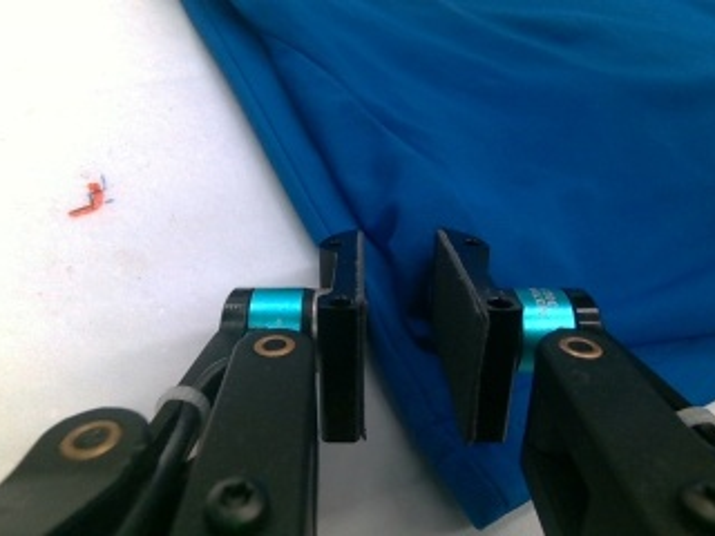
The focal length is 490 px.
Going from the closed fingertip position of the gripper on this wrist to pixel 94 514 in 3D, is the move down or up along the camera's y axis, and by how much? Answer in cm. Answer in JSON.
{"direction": "down", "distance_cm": 1.7}

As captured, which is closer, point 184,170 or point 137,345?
point 137,345

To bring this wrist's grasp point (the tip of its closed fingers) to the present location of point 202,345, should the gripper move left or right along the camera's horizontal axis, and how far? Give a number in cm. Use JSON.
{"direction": "left", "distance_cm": 4.3}

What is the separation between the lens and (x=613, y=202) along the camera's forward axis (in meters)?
0.136

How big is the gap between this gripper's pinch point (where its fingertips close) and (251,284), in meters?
0.035

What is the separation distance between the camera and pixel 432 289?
0.102 metres

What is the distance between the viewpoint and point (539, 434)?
72 mm

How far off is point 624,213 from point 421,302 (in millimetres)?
72

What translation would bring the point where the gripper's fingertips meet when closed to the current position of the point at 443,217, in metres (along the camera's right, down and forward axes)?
(0.010, -0.019, -0.004)

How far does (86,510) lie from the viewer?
48 millimetres

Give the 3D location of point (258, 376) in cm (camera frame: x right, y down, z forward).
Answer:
(-1.3, 1.4, 6.4)

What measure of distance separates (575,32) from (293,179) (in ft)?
0.460

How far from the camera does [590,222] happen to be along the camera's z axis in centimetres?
12.9

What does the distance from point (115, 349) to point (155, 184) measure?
0.153 feet

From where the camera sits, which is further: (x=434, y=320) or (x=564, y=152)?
(x=564, y=152)

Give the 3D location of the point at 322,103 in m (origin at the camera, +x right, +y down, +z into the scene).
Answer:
(-0.009, -0.044, 0.130)

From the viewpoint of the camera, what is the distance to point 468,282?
0.272ft

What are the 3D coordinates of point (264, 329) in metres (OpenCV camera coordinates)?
(-0.014, 0.009, 0.075)

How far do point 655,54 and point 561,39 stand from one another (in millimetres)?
39

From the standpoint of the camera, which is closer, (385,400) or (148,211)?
(385,400)

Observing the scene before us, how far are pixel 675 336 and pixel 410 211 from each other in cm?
6.6

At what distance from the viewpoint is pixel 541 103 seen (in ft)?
0.526

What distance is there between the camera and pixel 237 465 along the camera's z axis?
0.164 feet

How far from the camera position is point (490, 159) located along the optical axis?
13.5 cm

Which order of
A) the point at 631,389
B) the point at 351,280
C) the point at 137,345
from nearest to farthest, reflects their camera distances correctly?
the point at 631,389 → the point at 351,280 → the point at 137,345

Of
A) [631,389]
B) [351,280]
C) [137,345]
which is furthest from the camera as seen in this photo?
[137,345]

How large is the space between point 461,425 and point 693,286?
0.076m
